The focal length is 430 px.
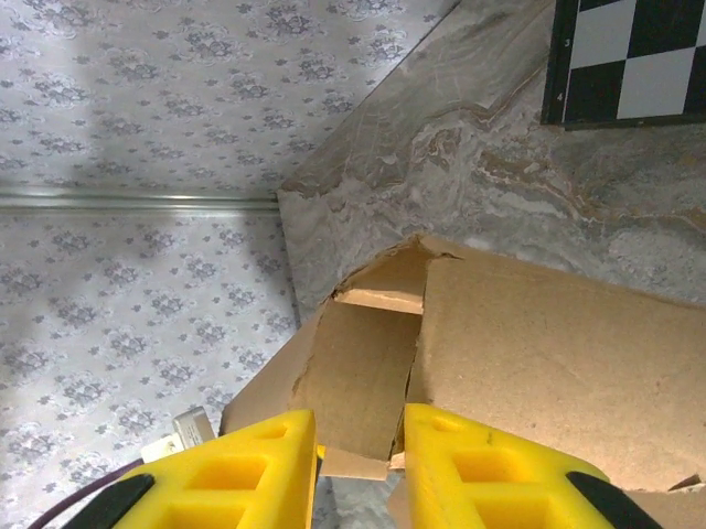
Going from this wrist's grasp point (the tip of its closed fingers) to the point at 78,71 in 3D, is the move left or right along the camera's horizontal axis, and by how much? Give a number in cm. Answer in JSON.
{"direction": "left", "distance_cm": 28.8}

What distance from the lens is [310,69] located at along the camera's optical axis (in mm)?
521

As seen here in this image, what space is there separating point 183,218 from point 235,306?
18.5 cm

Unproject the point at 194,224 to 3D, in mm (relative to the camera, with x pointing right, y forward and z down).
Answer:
(-292, 787, -75)

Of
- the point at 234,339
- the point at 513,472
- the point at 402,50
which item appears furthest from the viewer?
the point at 234,339

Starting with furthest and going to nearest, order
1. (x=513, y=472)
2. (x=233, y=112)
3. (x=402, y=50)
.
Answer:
1. (x=233, y=112)
2. (x=402, y=50)
3. (x=513, y=472)

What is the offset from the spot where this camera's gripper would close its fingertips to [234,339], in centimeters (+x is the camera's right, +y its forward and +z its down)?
(-21.5, 67.4, 9.8)

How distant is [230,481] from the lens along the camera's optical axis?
73mm

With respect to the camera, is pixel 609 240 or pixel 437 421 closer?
pixel 437 421

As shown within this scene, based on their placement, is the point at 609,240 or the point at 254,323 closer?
the point at 609,240

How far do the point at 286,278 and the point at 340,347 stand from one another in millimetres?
743

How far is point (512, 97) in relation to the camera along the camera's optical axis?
1.363ft

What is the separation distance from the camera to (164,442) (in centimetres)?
33.3

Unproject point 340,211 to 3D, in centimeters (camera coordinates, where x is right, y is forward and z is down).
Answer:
(-2.2, 67.6, -8.5)

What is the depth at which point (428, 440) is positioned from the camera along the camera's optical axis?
7.4 cm

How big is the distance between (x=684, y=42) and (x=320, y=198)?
0.524m

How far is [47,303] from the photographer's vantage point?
2.073 ft

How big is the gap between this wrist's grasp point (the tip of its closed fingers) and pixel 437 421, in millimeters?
19

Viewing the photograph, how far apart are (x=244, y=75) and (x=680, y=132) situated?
1.424 feet

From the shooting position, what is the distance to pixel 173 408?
0.684 m

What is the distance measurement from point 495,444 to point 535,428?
1.90 inches

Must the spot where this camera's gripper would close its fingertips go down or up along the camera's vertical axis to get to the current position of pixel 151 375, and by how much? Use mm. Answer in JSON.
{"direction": "down", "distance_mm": 140}

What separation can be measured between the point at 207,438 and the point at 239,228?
21.52 inches

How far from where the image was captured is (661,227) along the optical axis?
321 millimetres

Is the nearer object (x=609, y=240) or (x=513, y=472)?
(x=513, y=472)

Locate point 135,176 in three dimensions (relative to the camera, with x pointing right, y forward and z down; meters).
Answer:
(-0.348, 0.679, -0.140)

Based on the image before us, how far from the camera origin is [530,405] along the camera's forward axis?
4.45 inches
